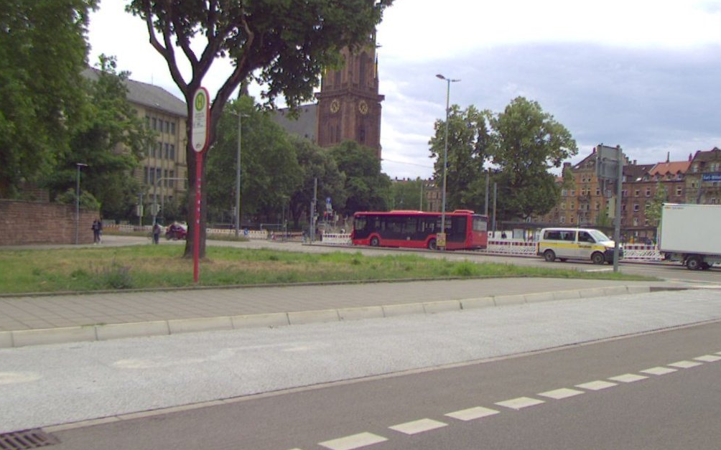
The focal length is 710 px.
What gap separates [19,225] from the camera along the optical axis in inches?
1413

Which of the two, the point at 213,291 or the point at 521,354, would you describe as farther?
the point at 213,291

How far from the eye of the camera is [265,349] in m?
8.68

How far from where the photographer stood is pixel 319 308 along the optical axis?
11.3m

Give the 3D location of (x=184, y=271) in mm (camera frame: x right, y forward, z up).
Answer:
(-3681, 14709, -934)

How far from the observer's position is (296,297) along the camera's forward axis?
12466 millimetres

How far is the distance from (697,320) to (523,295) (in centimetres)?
320

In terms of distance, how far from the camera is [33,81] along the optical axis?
106 ft

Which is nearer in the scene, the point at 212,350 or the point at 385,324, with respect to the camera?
the point at 212,350

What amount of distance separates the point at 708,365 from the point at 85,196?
43.2 meters

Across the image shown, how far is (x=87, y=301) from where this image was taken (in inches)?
418

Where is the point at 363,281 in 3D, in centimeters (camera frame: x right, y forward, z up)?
(4, 1551, -119)

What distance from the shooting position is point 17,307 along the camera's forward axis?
31.8ft

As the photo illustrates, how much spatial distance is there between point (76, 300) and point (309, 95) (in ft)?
34.0

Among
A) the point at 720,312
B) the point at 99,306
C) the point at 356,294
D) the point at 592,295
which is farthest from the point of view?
the point at 592,295

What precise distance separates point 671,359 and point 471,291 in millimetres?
5605

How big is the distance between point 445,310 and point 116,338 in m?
6.16

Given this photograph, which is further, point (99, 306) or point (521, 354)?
point (99, 306)

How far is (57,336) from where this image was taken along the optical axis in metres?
8.42

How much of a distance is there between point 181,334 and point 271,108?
10.7 metres

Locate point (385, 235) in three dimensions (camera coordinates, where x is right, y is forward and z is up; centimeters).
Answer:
(199, 5768, -77)

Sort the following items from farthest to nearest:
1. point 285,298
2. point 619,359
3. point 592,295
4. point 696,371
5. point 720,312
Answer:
point 592,295 > point 720,312 > point 285,298 > point 619,359 > point 696,371

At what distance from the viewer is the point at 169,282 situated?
12846 mm
